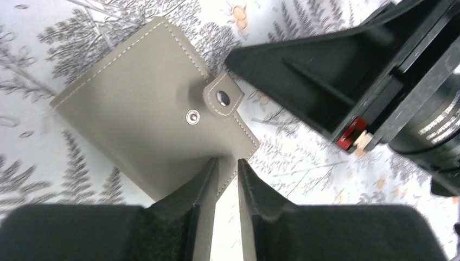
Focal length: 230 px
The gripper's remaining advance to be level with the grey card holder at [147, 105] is 0.007 m.
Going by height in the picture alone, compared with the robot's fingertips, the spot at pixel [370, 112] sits higher.
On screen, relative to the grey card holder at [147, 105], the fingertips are lower.
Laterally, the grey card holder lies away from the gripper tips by 0.041 m to the left.
